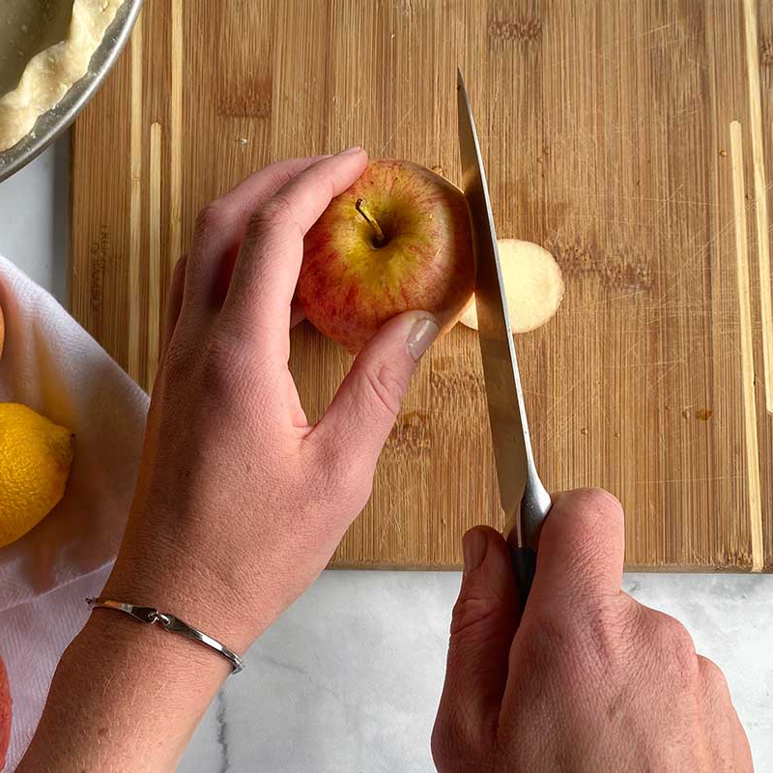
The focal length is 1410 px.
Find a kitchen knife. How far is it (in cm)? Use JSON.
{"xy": [502, 366], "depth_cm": 48.4}
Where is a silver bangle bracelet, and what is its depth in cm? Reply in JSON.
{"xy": [168, 626], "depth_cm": 45.0}
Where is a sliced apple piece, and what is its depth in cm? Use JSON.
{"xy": [525, 285], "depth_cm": 53.7}
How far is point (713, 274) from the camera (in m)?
0.541
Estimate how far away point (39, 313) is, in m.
0.532
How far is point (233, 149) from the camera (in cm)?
55.1
